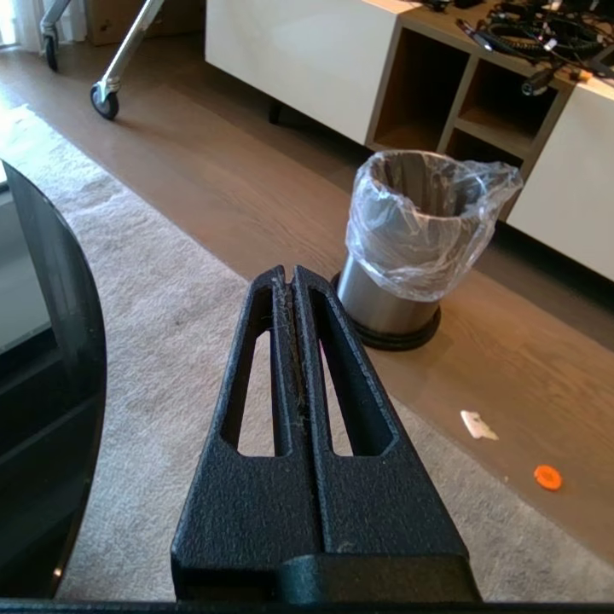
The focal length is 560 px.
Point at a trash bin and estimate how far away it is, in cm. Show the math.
Pixel: (412, 238)
Edges: (350, 202), (467, 272)
Apparent size = sqrt((467 - 350)**2 + (272 - 202)**2) = 136 px
Actual size ~ 21.8 cm
Distance from the camera = focal length * actual size / apparent size = 560 * 21.8 / 136 = 89.8 cm
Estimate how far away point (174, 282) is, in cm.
116.8
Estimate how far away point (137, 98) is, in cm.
171.7
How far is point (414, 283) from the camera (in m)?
0.884
